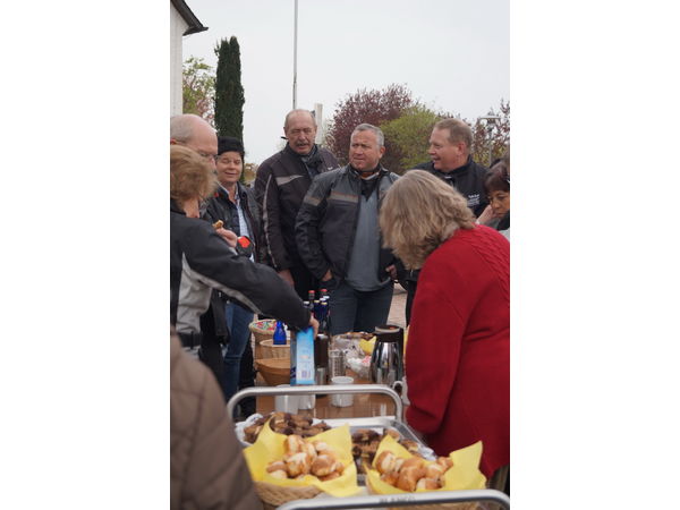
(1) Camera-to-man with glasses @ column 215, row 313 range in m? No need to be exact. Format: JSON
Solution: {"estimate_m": 3.3}
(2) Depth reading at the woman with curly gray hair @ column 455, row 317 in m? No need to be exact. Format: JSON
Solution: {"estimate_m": 3.1}
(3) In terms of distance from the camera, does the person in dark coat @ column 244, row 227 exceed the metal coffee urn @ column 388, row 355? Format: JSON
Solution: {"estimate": true}
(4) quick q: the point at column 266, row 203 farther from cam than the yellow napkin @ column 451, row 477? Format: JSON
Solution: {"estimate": true}
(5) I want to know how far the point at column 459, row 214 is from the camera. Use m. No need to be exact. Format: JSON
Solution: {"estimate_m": 3.3}
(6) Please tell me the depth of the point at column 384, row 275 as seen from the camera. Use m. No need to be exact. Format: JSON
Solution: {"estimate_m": 5.2}
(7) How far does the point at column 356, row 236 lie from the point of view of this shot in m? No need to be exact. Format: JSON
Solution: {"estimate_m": 5.2}
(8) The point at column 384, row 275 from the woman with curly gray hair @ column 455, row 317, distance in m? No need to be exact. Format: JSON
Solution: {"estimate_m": 2.1}
